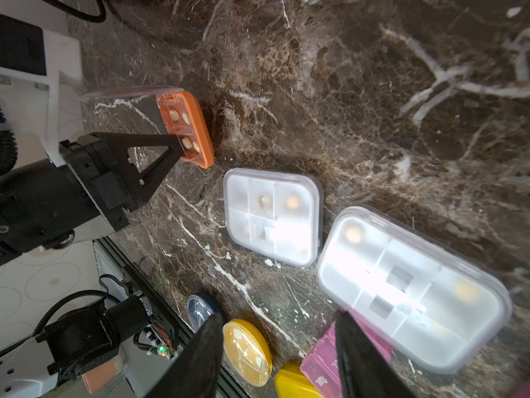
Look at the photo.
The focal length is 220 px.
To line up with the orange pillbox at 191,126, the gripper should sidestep left.
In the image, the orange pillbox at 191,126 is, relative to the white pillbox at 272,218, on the left.
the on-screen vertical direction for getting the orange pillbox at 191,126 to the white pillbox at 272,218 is down
